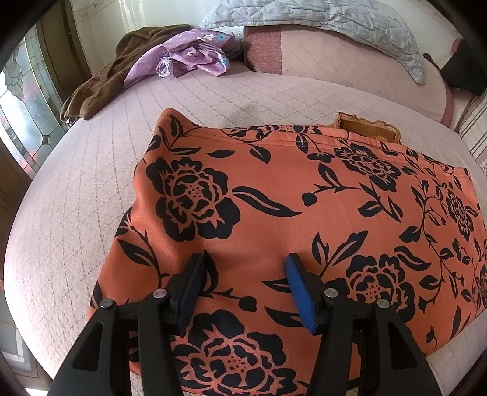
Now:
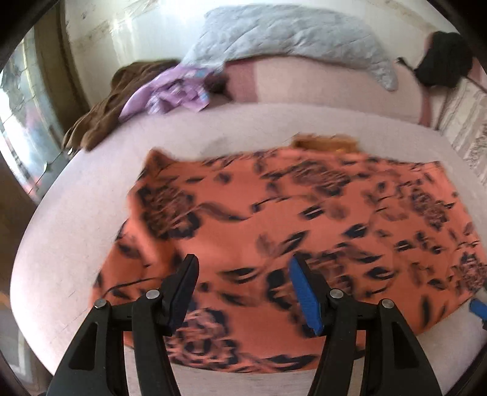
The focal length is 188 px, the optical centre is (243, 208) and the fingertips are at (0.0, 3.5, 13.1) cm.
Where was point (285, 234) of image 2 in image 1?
[343, 234]
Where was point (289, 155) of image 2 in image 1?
[334, 134]
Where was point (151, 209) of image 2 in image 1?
[168, 192]
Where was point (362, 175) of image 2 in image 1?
[408, 170]
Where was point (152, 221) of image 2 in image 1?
[171, 210]
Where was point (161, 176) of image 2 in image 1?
[178, 147]
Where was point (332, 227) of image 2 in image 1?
[390, 228]
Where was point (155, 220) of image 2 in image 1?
[175, 209]
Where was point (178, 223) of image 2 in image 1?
[209, 215]
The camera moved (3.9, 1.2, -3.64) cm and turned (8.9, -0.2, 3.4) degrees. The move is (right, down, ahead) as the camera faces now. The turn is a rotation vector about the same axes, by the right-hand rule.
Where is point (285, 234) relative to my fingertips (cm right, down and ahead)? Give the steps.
Same point in image 1: (343, 234)
Lens distortion: too large to triangulate
Depth by eye ≈ 14.9 cm
Right of the camera = (x - centre x) * depth / focal length = (285 - 243) * 14.9 / 188 = 3.3 cm
Down from the camera = (y - centre y) * depth / focal length = (234 - 208) * 14.9 / 188 = 2.1 cm
From the fingertips = (right, down, depth) - fingertips = (3.3, 2.1, 14.9) - (0.0, 3.5, 13.1) = (3.3, -1.4, 1.8) cm
Between the fingers? no
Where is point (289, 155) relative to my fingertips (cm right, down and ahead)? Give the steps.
Same point in image 1: (334, 134)
Lens distortion: too large to triangulate
Depth by eye ≈ 21.6 cm
Right of the camera ≈ 5.5 cm
Down from the camera ≈ -6.4 cm
From the fingertips = (right, down, depth) - fingertips = (5.5, -6.4, 21.6) - (0.0, 3.5, 13.1) = (5.5, -9.9, 8.5) cm
Between the fingers? no
